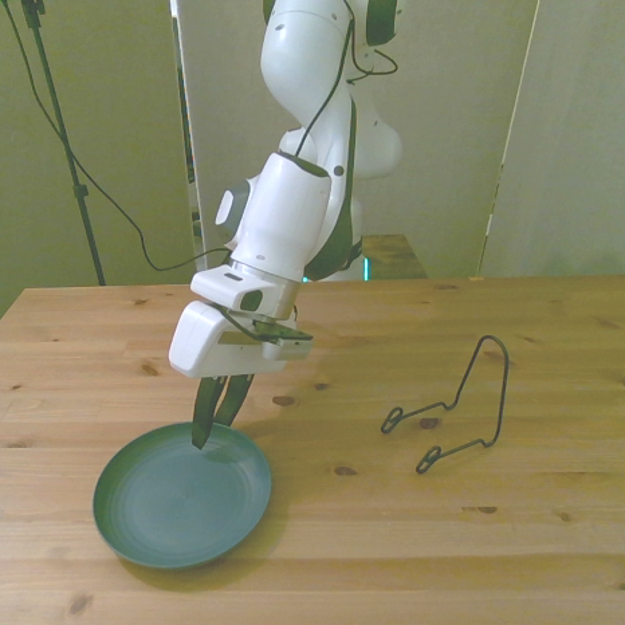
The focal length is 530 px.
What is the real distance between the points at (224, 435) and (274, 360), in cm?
11.1
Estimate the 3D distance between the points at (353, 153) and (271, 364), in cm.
29.7
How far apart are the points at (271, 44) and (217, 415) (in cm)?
47.0
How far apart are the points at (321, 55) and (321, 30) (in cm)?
3.0
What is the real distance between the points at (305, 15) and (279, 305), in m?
0.37
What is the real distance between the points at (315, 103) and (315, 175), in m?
0.17
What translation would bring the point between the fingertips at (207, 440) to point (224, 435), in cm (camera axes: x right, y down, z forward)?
2.0, -0.4, 1.0
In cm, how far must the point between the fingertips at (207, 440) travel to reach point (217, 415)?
3.4
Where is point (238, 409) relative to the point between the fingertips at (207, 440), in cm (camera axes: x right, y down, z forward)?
3.7, -3.5, 1.3
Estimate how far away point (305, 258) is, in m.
0.58
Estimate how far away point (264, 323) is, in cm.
59.2
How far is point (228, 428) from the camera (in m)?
0.65
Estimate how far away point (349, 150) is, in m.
0.69
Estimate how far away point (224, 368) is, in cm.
57.3
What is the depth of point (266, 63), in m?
0.68
